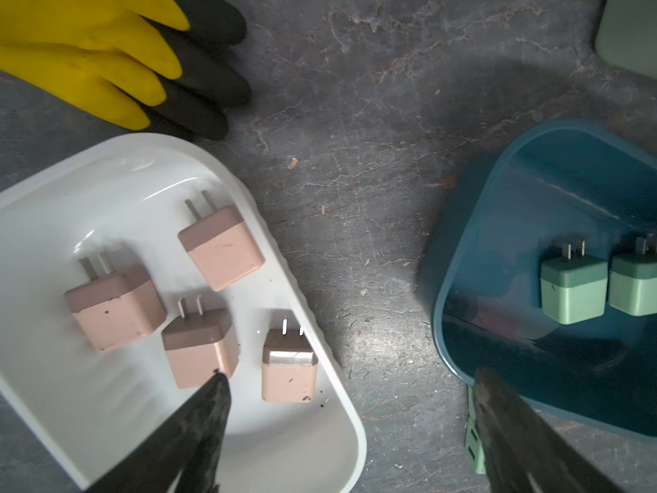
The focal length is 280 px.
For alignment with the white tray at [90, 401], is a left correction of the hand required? yes
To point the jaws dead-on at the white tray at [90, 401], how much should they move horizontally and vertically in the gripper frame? 16.8 cm left and 8.1 cm down
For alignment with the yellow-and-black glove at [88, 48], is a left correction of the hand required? yes
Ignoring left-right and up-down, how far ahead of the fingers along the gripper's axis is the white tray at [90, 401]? ~5.4 cm
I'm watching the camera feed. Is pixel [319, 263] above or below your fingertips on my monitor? above
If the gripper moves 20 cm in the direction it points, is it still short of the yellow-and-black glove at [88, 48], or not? no
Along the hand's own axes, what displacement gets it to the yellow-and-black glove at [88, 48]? 15.7 cm left, 11.0 cm up and 13.6 cm forward
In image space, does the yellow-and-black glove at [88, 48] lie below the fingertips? no
